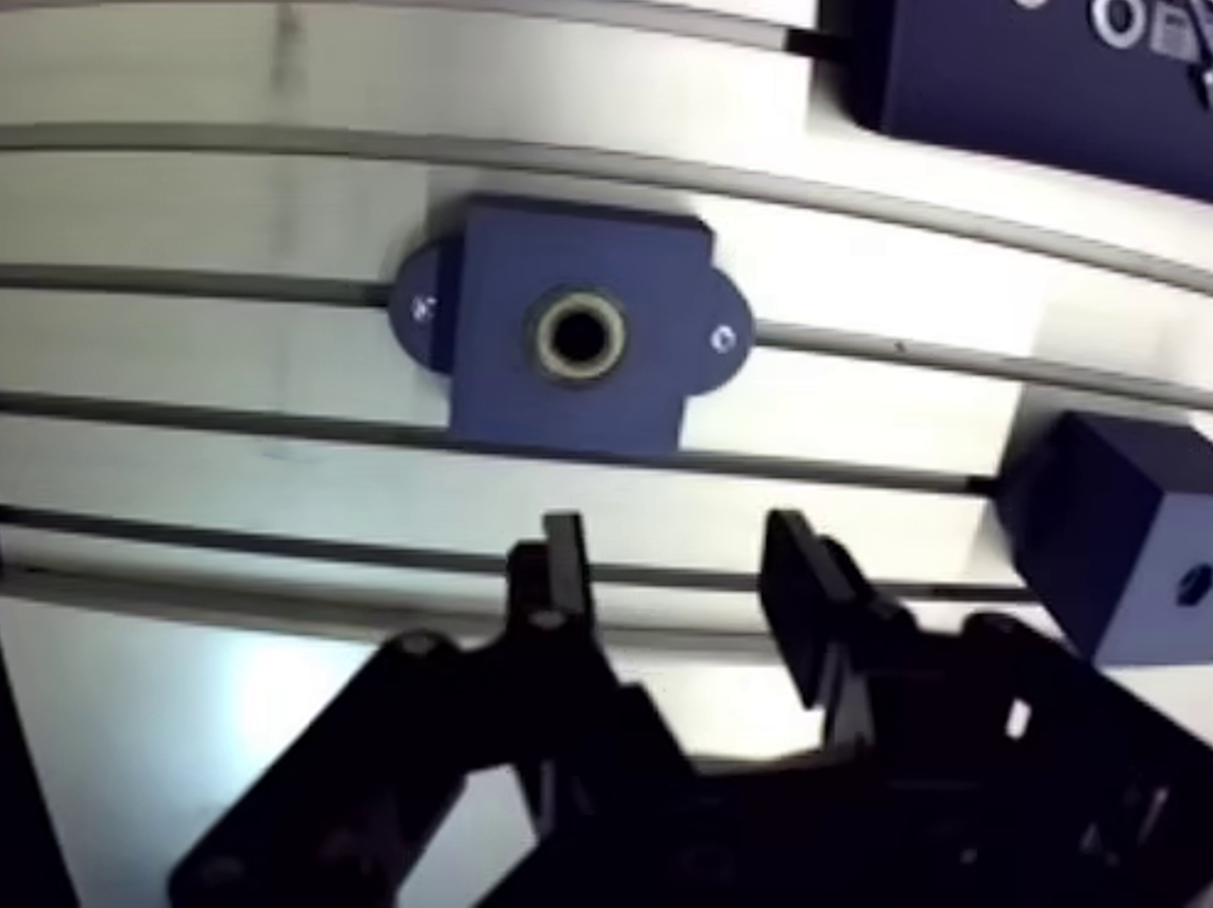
Operator: Grasp planning: width of the housing (cm)? Roughly is fine. Format: JSON
Robot: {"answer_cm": 8}
Operator: What distance separates the housing from the camera (cm)? Roughly is fine. Format: JSON
Robot: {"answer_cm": 29}
Operator: The bearing: how wide (cm)? Roughly is fine. Format: JSON
Robot: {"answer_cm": 3}
Operator: Work out how long the housing is. Measure in cm. Roughly is fine. Format: JSON
Robot: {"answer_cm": 12}
Operator: Depth of the desk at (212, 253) from the viewer (cm)? Roughly is fine. Format: JSON
Robot: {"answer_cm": 30}
